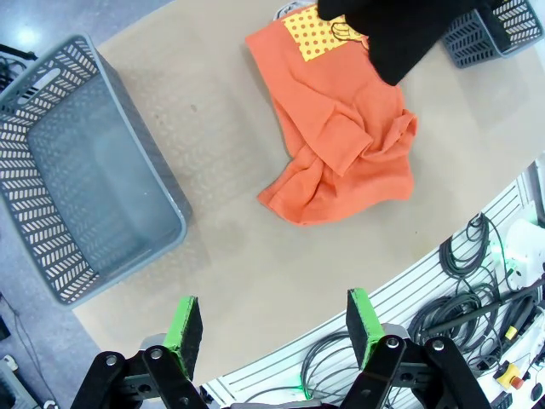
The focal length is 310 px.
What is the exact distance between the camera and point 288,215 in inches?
17.43

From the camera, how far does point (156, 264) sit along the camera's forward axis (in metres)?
0.457

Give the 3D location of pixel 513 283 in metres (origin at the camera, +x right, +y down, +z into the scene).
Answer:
(0.710, 0.227, 0.683)

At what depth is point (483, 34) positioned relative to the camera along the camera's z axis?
360mm

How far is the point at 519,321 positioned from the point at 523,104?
681 millimetres

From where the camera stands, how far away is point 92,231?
1.424ft

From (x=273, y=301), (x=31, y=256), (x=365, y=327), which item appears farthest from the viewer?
(x=273, y=301)

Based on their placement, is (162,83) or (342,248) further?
(342,248)

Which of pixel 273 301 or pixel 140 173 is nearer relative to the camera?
pixel 140 173

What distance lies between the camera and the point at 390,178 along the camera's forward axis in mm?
430

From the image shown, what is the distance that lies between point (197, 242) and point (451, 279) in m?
0.636

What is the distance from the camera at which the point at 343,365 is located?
67.2 centimetres

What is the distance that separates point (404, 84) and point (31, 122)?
63.5 centimetres

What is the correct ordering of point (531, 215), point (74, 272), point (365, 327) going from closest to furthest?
point (365, 327) < point (74, 272) < point (531, 215)

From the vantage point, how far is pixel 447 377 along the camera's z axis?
0.250ft

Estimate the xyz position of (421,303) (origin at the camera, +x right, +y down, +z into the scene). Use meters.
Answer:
(0.374, 0.245, 0.683)

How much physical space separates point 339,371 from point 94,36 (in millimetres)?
1669

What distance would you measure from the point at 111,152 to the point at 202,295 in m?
0.266

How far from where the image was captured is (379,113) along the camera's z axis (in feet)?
1.358

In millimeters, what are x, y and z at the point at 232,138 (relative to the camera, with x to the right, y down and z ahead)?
(-59, -100, 449)

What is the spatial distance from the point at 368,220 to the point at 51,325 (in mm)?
1690

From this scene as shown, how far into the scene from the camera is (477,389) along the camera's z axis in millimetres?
67

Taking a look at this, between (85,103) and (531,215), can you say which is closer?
(85,103)
